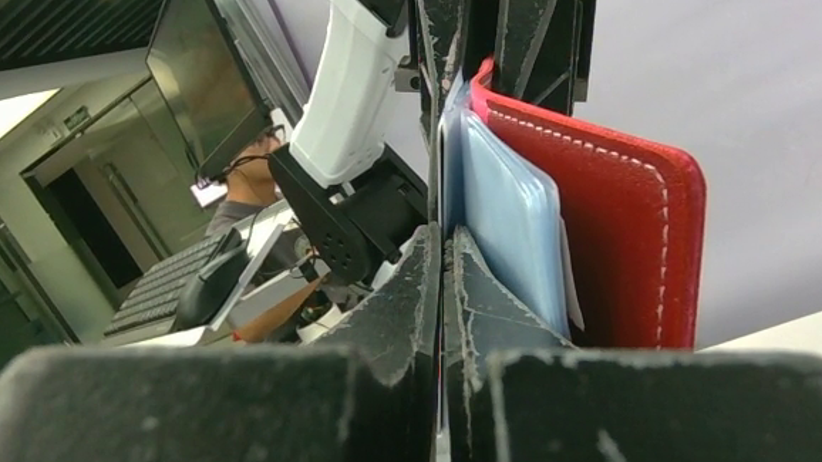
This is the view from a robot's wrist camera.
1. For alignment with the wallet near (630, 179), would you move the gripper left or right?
right
